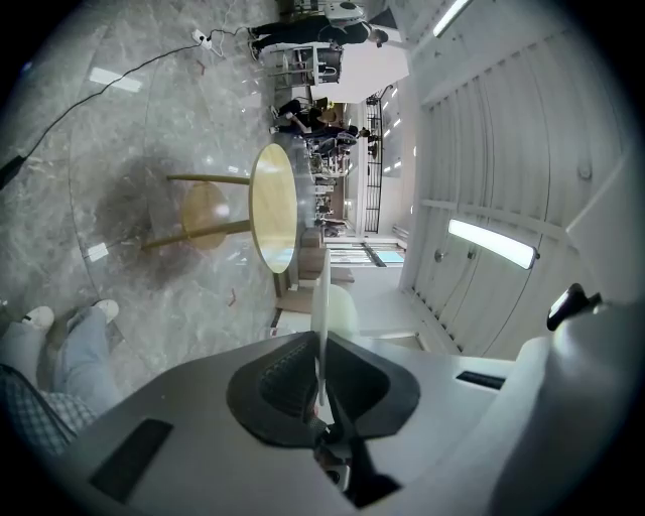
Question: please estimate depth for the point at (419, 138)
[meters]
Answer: 1.93 m

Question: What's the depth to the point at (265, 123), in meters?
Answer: 1.71 m

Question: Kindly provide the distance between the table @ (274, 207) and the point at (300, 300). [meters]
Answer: 2.44 m

